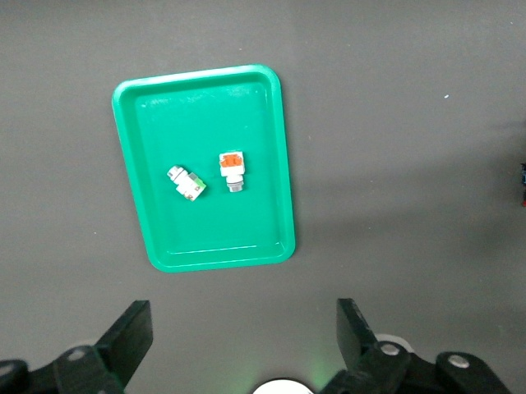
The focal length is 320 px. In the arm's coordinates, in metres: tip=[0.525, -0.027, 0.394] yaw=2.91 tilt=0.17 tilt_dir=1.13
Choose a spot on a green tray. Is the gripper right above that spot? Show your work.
Green tray: at (179, 119)
Where the gripper would land: (267, 178)
Gap right in the image ~ -0.143 m
Gap up in the image ~ 0.102 m
Image right, in the arm's axes = (cos(yaw), sin(yaw)) = (cos(2.91), sin(2.91)) = (-0.973, 0.230)
Image up, in the arm's axes = (-sin(yaw), cos(yaw)) = (-0.230, -0.973)
Move = gap right * image right + gap up * image up = -0.143 * (-0.973, 0.230) + 0.102 * (-0.230, -0.973) = (0.116, -0.132) m
Target = tip + move = (0.525, -0.027) + (0.116, -0.132) = (0.641, -0.159) m
Distance to move = sqrt(0.116**2 + (-0.132)**2) = 0.176 m
Lined up (within 0.02 m)? 0.176 >= 0.02, so no
